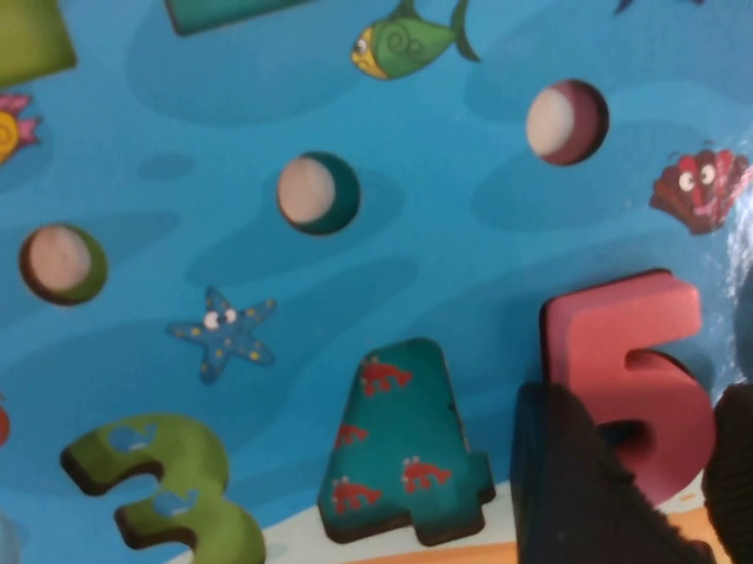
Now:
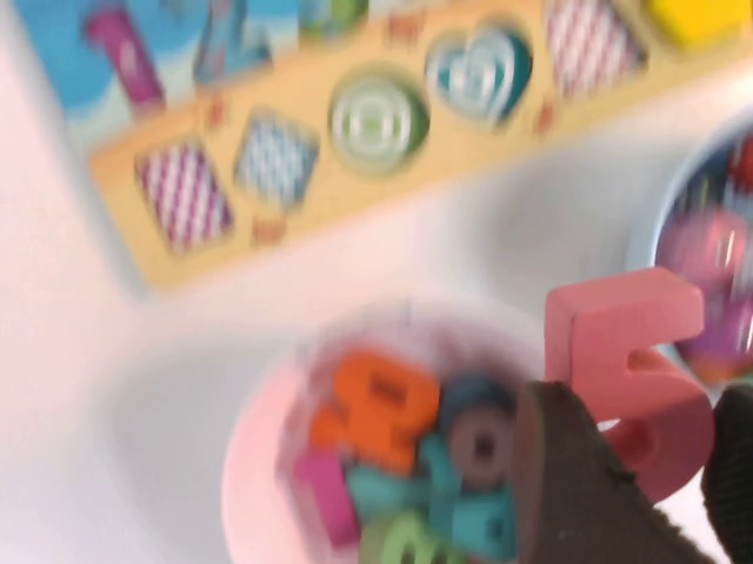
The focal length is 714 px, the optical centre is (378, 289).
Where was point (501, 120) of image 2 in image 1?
out of view
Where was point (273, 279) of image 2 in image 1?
out of view
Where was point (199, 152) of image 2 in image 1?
out of view
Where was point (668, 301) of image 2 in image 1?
moved
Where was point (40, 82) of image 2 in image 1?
out of view
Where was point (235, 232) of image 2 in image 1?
out of view
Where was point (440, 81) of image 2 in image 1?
out of view
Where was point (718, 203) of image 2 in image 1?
out of view
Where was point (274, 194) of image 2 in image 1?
out of view
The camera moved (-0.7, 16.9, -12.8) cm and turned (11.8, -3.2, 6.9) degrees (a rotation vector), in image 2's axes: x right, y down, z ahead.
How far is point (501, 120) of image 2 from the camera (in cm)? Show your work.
Same point in image 1: out of view, so can't triangulate
Depth by eye ≈ 24.9 cm
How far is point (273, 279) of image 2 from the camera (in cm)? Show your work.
Same point in image 1: out of view, so can't triangulate
Depth by eye ≈ 25.0 cm
